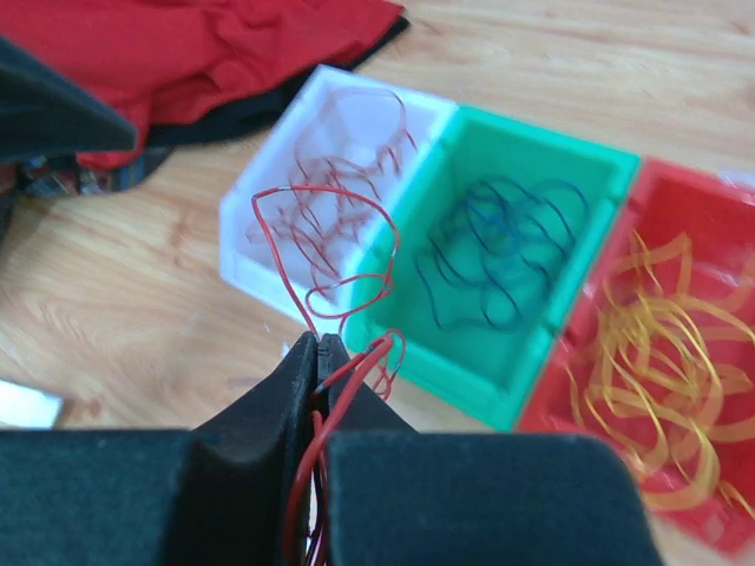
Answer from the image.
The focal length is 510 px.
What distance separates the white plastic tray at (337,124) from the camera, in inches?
16.9
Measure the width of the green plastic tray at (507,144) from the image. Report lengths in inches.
4.7
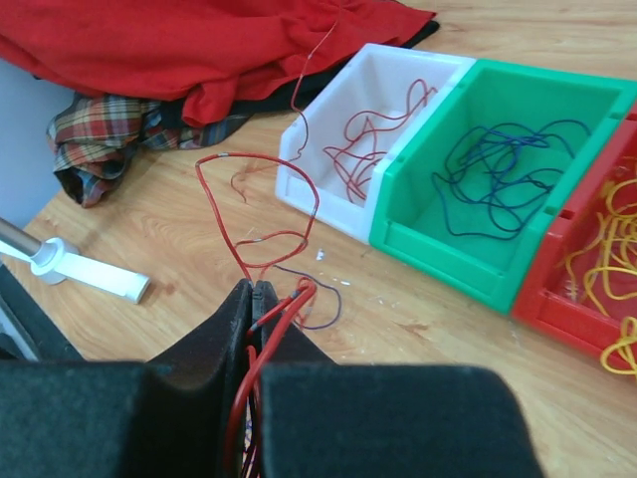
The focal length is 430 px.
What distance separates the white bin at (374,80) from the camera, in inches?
18.0
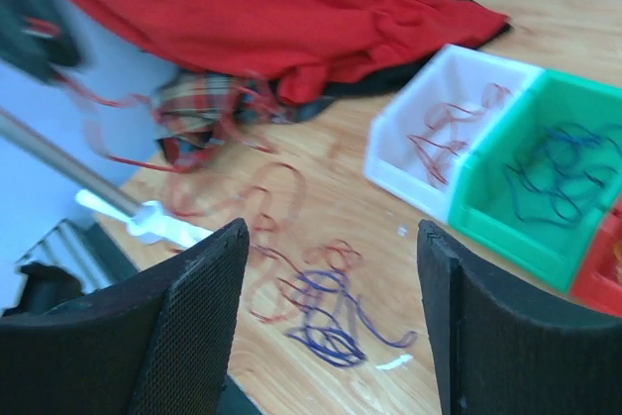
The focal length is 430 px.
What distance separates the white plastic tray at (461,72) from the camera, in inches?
20.0
